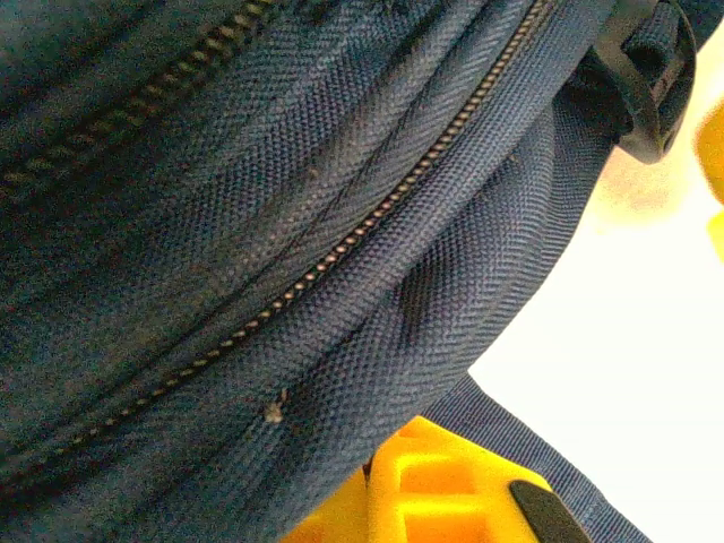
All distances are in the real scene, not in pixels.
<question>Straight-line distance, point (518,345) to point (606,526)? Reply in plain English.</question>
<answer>The vector from point (518,345) to point (606,526) has a length of 6.4 cm.</answer>
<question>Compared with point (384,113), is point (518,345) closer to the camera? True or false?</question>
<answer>false</answer>
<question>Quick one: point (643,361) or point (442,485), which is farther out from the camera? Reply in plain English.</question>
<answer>Of point (442,485) and point (643,361), the one sitting further away is point (643,361).</answer>
